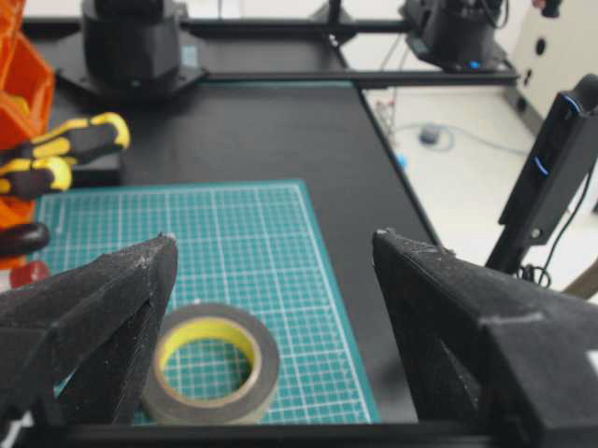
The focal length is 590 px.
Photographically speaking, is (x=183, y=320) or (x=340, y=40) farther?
(x=340, y=40)

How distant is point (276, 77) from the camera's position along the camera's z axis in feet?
2.714

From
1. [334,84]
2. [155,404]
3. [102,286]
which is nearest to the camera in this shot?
[102,286]

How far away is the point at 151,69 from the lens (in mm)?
766

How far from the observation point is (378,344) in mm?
543

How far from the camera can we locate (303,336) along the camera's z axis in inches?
21.12

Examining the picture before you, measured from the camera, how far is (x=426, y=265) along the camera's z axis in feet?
0.414

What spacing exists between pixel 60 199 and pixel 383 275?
21.41 inches

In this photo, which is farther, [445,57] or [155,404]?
[445,57]

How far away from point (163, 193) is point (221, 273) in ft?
0.427

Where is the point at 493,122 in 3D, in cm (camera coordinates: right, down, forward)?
(81.1, -38.3, 233.5)

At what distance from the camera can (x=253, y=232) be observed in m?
0.625

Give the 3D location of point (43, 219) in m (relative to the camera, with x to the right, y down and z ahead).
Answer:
(-0.249, 0.000, 0.605)

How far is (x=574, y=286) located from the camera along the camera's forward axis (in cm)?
68.5

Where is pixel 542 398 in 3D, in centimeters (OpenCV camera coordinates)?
(3.7, 2.6, 8.6)

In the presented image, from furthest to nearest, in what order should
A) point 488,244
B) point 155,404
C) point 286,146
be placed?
point 488,244, point 286,146, point 155,404

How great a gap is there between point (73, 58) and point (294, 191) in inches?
14.13

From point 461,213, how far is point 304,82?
1.223m

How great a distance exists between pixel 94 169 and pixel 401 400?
394 millimetres

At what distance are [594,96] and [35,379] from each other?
1.347ft

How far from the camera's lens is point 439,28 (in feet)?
2.892

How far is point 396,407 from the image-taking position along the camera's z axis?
49.9 centimetres

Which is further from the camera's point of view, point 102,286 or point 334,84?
point 334,84
